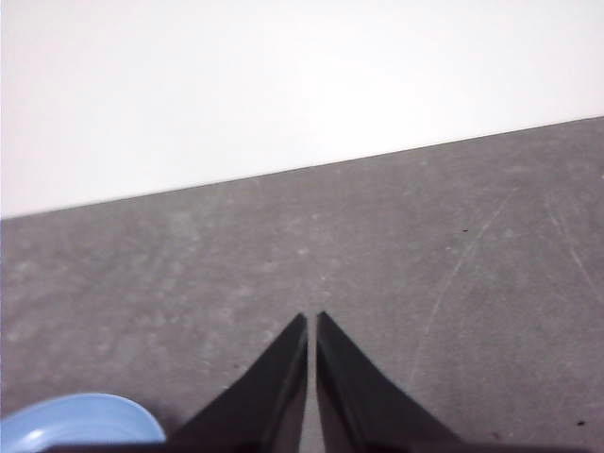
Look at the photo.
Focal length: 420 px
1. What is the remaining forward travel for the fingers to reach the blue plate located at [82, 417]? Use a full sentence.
Projected onto the approach axis, the distance from the fingertips to the blue plate located at [82, 417] comes to 14.6 cm.
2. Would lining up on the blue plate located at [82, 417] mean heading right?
No.
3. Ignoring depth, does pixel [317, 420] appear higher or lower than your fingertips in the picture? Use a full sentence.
In the picture, pixel [317, 420] appears lower than the fingertips.
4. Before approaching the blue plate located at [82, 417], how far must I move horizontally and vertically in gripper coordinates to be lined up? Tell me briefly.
It's 17.3 cm to the left and 18.2 cm down.
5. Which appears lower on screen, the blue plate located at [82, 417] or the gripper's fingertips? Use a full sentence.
In the photo, the blue plate located at [82, 417] appears lower than the gripper's fingertips.
